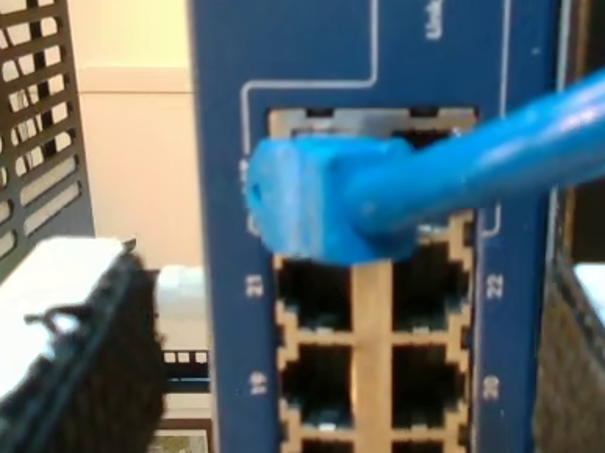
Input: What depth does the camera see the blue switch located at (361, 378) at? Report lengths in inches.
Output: Around 5 inches
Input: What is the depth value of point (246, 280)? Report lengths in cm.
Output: Around 12 centimetres
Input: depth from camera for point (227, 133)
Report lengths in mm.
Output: Around 119 millimetres
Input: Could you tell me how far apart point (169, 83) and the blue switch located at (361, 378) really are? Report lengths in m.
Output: Around 2.24 metres
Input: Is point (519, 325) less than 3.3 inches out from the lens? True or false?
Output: False
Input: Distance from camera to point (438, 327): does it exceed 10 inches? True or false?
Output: False
